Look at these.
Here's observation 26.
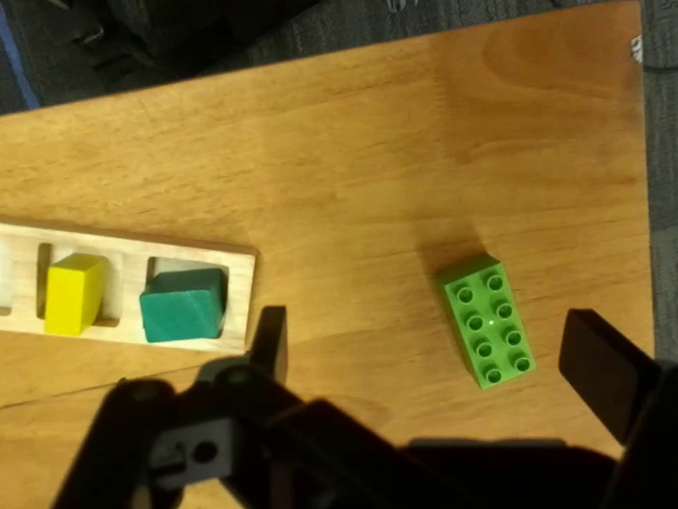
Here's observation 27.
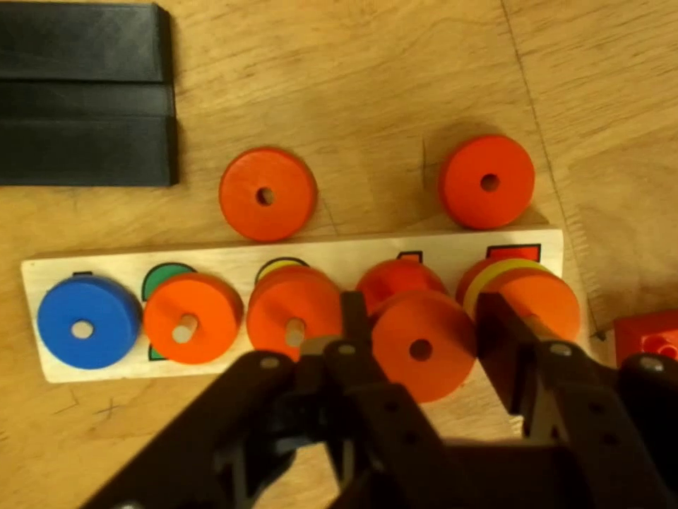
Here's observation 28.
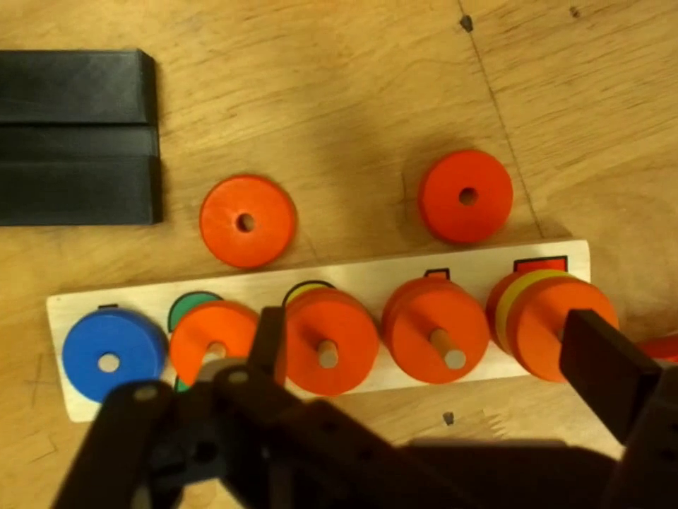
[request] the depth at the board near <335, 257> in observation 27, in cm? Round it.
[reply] 20 cm
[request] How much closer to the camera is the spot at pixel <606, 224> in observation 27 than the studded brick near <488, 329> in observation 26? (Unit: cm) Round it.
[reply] 5 cm
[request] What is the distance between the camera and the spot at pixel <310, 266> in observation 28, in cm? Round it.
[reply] 21 cm
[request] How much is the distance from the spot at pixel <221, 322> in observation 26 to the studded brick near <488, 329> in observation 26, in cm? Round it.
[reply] 14 cm
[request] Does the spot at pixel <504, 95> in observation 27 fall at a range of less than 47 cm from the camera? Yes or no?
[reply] yes
